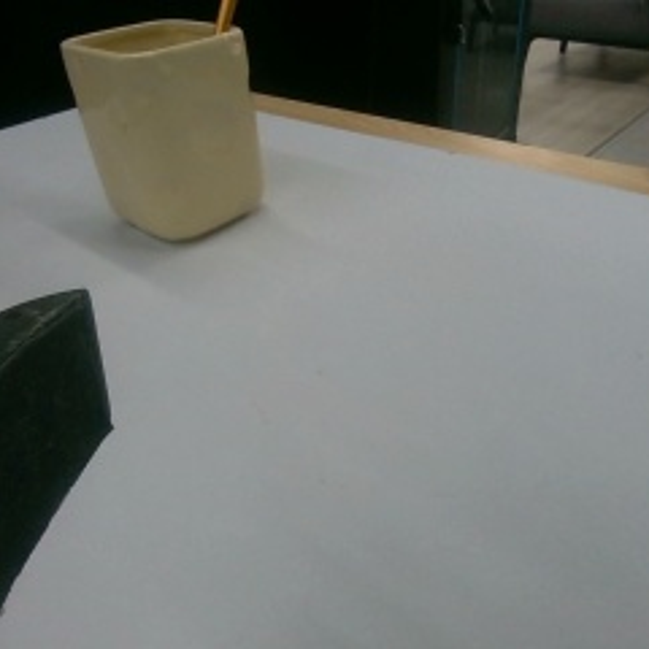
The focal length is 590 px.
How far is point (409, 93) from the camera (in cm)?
155.4
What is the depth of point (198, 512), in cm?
20.5
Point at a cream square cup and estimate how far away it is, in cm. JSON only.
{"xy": [166, 128], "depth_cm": 31.7}
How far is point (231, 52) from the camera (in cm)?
32.7
